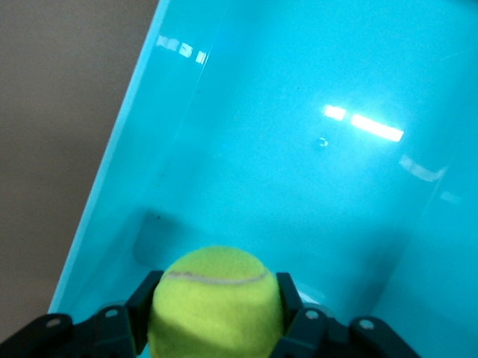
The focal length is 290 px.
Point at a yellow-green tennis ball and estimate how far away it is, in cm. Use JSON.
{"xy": [216, 307], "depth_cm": 11.7}
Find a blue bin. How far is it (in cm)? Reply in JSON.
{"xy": [297, 133], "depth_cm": 17.6}
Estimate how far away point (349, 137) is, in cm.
17.6
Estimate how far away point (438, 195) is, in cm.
18.2
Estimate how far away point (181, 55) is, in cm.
14.2
